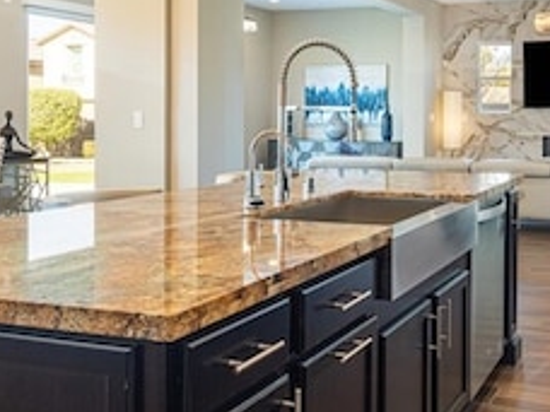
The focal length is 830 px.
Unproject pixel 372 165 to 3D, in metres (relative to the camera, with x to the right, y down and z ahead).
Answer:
(0.99, -0.41, 8.35)

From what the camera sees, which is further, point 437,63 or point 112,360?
point 437,63

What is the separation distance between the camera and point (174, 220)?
8.19 feet

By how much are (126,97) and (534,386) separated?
442 cm

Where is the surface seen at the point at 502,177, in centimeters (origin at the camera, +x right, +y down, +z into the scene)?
(107, -14, 381)

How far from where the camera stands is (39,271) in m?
1.71

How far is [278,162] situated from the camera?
2946 millimetres

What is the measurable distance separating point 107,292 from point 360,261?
0.77 meters

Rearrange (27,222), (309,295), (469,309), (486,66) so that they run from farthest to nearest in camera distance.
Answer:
1. (486,66)
2. (469,309)
3. (27,222)
4. (309,295)

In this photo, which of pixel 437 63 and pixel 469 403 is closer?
pixel 469 403

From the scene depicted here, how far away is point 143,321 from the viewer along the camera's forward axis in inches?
52.0

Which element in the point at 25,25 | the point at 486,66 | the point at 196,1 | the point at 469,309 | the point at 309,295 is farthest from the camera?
the point at 486,66

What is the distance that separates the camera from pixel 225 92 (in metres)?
7.05

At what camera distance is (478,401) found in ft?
11.4

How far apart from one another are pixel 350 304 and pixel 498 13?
11.8 metres

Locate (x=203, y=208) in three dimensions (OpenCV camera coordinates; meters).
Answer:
(-0.22, 0.01, 2.80)

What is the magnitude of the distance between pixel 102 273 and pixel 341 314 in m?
0.57

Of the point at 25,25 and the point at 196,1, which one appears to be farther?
the point at 25,25

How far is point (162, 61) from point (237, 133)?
1.05m

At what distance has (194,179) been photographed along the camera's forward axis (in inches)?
269

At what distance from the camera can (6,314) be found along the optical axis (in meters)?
1.44

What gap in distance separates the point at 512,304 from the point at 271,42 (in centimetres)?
1118

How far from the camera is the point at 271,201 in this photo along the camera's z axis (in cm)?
297
